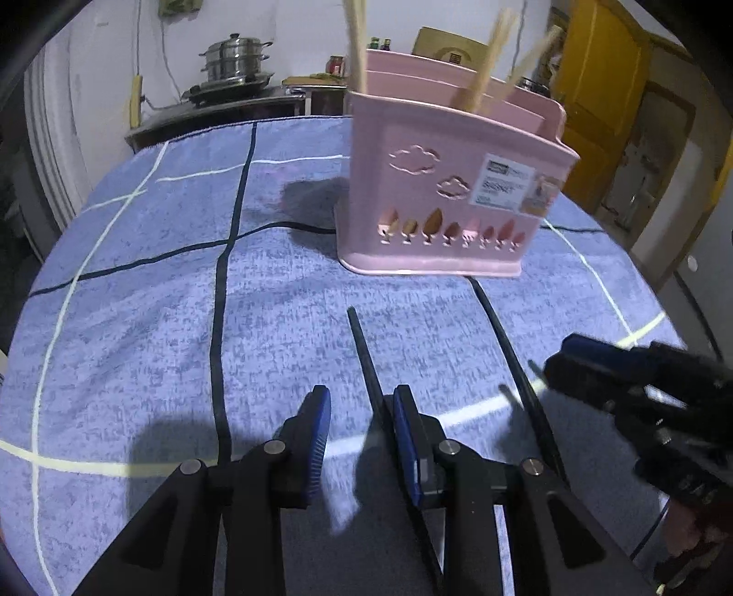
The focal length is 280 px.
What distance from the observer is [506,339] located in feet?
0.517

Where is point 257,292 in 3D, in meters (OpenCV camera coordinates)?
(-0.062, -0.016, 0.155)

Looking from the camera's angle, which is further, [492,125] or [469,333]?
[469,333]

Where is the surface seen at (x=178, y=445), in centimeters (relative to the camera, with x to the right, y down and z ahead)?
(-8.5, 5.8, 10.0)

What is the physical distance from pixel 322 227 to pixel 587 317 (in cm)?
22.8

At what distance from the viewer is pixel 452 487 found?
63 millimetres

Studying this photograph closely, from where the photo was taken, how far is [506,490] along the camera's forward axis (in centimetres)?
6.3

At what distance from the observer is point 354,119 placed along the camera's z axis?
11.0cm

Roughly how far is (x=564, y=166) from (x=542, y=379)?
0.134 m

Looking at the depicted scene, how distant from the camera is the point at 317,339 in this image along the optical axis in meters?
0.144

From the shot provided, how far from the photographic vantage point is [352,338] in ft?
0.482

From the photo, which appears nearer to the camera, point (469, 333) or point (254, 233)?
point (469, 333)

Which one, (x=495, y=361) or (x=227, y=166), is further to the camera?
(x=227, y=166)

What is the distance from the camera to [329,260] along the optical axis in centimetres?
18.0

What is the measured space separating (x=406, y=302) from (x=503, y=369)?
70mm

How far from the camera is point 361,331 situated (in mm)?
150

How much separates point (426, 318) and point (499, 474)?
0.104 meters

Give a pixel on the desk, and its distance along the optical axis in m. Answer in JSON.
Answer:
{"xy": [138, 321], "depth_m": 0.133}
